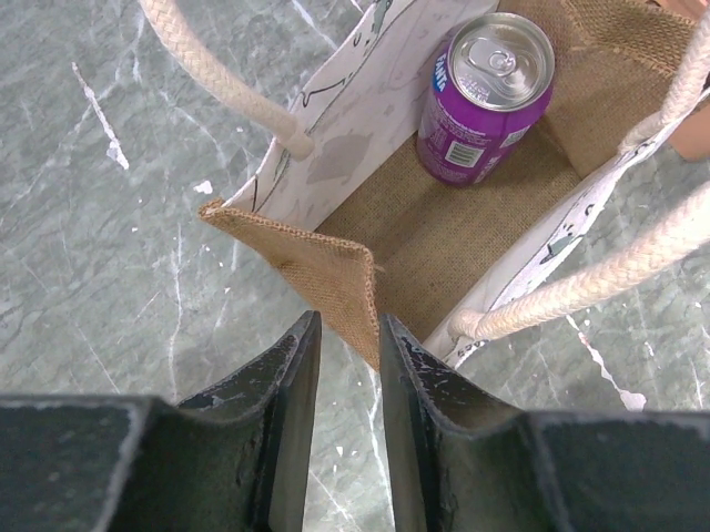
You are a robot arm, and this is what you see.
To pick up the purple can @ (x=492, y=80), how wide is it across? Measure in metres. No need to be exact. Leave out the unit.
0.06

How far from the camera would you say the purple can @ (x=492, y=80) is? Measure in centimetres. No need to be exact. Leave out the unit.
22

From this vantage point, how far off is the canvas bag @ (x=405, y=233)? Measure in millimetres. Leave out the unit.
322

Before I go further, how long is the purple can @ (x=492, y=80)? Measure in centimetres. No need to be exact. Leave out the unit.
11

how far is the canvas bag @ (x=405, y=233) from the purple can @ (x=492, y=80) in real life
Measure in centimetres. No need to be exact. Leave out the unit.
13

